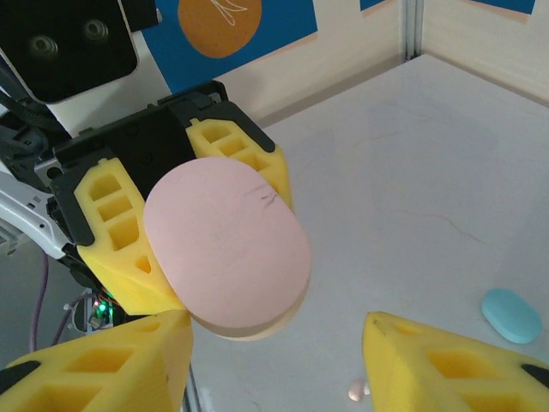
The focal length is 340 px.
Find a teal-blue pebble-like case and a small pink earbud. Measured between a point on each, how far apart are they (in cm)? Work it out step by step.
Teal-blue pebble-like case: pixel (511, 316), depth ≈ 36.0 cm
Small pink earbud: pixel (356, 390), depth ≈ 37.1 cm
Difference in the image plane ≈ 18.6 cm
Depth difference = 37.1 - 36.0 = 1.1 cm
Distance = sqrt(difference in the image plane^2 + depth difference^2) = sqrt(18.6^2 + 1.1^2) = 18.6 cm
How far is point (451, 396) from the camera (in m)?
0.054
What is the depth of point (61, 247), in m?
0.418
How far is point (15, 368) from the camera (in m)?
0.061
